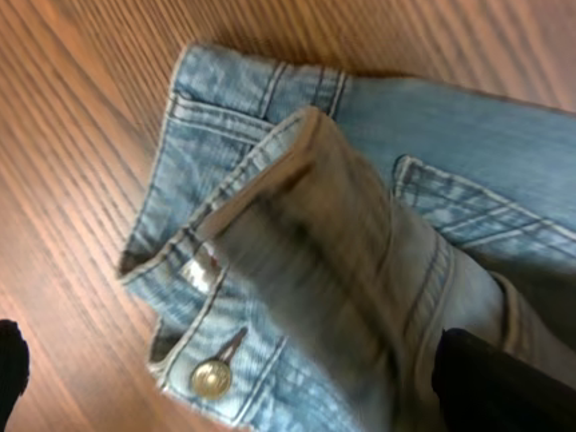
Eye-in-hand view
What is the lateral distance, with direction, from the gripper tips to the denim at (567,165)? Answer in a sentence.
The side-to-side move that centers the gripper on the denim at (567,165) is 5.3 inches to the right.
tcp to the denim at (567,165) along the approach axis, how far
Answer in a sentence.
The denim at (567,165) lies ahead of the gripper tips, along the gripper axis, by 3.5 inches.
